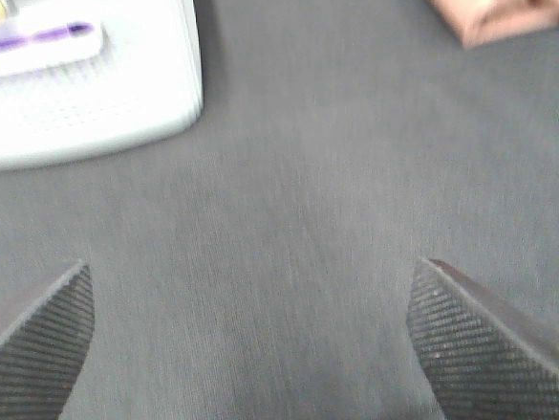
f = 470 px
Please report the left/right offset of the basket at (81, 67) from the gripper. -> 12.5 cm left.
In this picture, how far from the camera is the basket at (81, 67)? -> ~35.9 cm.
